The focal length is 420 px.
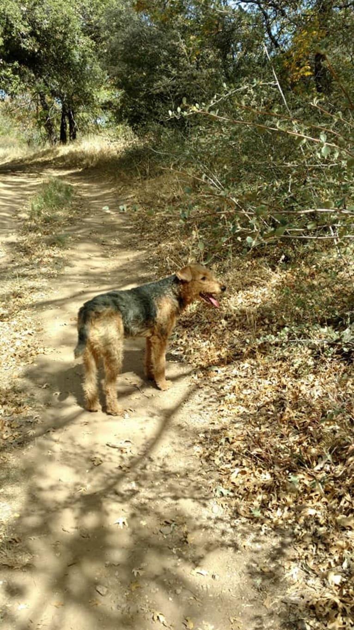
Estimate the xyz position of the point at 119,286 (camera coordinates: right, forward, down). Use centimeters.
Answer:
(-106, 770, -53)

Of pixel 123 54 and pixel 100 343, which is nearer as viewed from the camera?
pixel 100 343

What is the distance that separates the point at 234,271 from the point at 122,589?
508 centimetres

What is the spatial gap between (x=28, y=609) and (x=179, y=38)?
44.3 ft

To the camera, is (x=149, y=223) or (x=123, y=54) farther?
(x=123, y=54)

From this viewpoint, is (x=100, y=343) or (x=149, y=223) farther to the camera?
(x=149, y=223)

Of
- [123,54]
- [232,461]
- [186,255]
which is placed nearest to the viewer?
[232,461]

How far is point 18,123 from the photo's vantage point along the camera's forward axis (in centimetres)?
3650

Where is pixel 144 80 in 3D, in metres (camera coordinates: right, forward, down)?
(-1.12, 14.74, -8.21)

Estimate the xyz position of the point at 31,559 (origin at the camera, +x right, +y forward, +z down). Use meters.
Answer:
(-1.04, 3.01, 1.75)

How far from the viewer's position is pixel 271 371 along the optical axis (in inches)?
191

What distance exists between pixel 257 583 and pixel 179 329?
374 centimetres

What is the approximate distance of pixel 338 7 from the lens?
8328 millimetres

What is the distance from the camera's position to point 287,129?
2.91 m

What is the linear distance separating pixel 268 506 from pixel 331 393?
129cm

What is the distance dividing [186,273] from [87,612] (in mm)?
3421

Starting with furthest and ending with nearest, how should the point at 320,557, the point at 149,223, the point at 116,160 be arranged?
1. the point at 116,160
2. the point at 149,223
3. the point at 320,557

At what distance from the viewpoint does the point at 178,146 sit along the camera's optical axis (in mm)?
9109

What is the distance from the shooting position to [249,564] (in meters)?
3.08

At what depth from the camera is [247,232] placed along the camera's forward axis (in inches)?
131

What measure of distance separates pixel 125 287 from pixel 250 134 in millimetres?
3420

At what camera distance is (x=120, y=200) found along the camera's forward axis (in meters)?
13.0

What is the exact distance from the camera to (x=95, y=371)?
14.6ft
